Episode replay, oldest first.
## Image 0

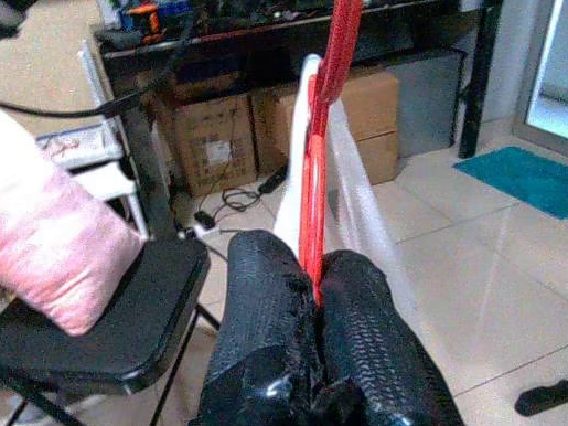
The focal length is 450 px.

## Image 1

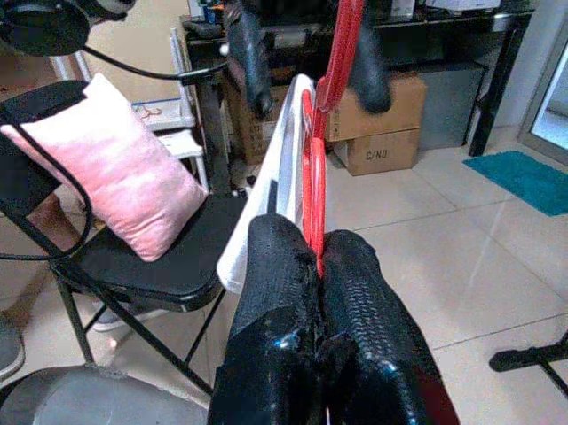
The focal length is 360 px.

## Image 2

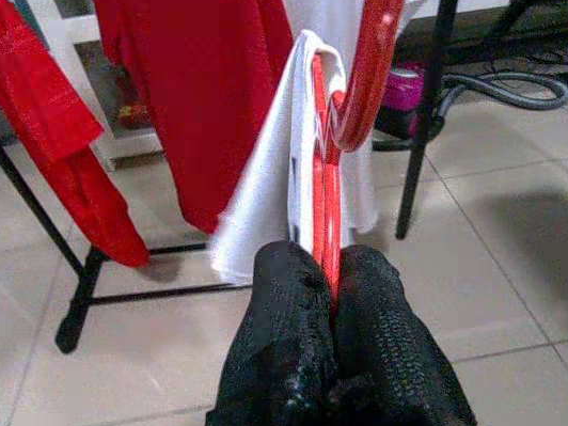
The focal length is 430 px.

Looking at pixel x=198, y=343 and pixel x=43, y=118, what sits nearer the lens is pixel x=43, y=118.
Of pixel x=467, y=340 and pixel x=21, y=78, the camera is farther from pixel x=467, y=340.
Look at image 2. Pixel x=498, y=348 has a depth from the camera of thirty-three inches.
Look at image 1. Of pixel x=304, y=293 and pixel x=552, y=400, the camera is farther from pixel x=552, y=400.
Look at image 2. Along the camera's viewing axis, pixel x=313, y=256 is three inches out.
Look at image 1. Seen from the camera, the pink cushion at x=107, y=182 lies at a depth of twenty-eight inches.
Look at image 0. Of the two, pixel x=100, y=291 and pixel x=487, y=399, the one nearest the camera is pixel x=100, y=291.
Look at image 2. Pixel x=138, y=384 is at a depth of thirty-four inches.
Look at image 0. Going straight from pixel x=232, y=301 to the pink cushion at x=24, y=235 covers twenty-nine inches.
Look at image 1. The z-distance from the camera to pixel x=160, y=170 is thirty-one inches.
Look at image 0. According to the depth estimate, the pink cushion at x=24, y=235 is twenty-seven inches from the camera.
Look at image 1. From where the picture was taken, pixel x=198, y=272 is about thirty inches away.
